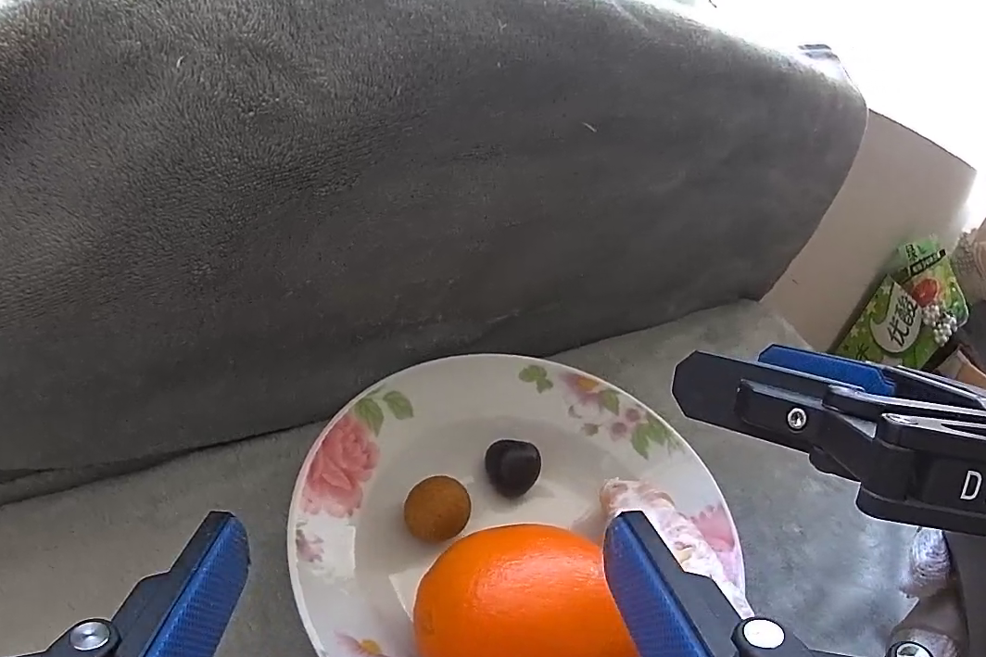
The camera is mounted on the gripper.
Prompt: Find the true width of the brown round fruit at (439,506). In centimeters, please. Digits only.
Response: 2.6

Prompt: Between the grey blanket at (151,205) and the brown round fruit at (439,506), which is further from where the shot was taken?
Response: brown round fruit

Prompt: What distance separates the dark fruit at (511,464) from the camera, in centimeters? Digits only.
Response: 23.2

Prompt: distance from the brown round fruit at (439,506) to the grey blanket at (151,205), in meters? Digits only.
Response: 0.143

